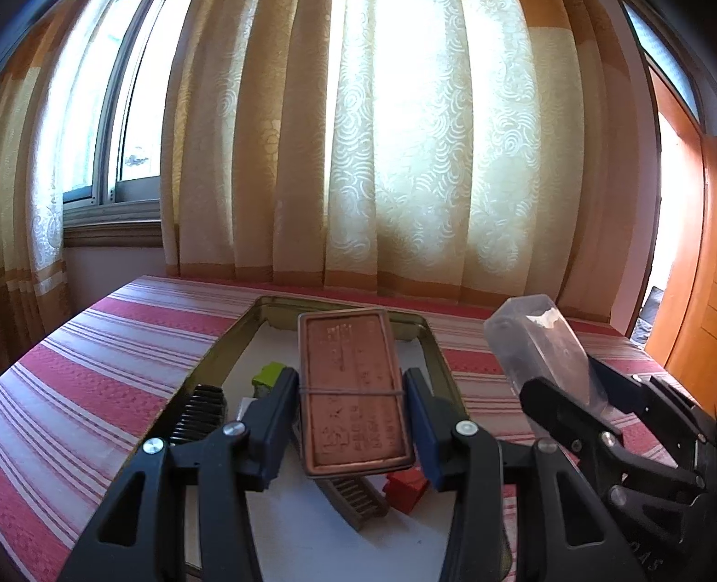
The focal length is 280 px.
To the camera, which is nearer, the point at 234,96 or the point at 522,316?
the point at 522,316

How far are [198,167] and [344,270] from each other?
1.063ft

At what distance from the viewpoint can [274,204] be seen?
438 mm

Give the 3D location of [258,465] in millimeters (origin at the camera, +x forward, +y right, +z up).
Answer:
(65, -28, -49)

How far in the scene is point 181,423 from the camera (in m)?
0.13

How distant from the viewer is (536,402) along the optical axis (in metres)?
0.10

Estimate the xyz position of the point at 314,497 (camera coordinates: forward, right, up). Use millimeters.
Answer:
(140, -27, -130)

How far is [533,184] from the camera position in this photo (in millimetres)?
420

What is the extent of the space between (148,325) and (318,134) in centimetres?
37.5

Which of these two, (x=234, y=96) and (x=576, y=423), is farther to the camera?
(x=234, y=96)

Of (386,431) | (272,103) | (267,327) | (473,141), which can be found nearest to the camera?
(386,431)

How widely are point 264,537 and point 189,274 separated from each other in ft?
1.65

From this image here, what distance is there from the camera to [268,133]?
0.39 metres

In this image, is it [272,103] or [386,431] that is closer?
[386,431]

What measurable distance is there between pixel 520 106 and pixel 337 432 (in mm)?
563

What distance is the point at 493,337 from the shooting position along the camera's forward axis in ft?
0.42

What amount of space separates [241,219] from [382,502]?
45.1 cm

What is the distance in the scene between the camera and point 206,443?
65mm

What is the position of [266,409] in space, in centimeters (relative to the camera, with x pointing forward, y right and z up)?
(8.6, -3.1, -4.0)

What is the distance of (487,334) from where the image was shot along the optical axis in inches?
5.12

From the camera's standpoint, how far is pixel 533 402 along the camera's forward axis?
0.320ft

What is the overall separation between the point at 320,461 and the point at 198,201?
0.49m

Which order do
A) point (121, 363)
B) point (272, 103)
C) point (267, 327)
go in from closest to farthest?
point (121, 363), point (267, 327), point (272, 103)
